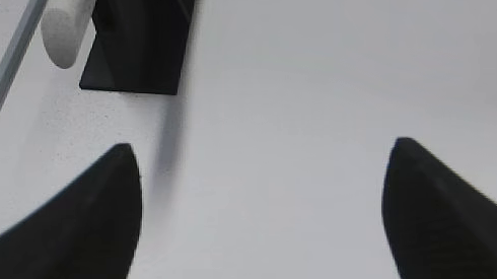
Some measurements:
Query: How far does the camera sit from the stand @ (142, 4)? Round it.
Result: It's 39 cm away.
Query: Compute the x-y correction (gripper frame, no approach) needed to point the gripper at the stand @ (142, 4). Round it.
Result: The gripper should go 9 cm to the left and 4 cm down.
